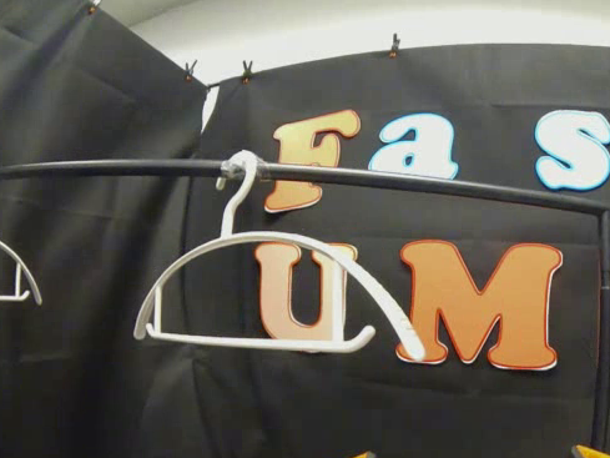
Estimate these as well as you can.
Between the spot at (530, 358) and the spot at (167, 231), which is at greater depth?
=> The spot at (167, 231)
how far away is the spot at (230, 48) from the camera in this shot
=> About 167.4 centimeters
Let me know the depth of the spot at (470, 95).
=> About 100.3 centimeters
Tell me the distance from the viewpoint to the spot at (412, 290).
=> About 88.8 centimeters
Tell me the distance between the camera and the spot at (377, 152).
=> About 108.8 centimeters
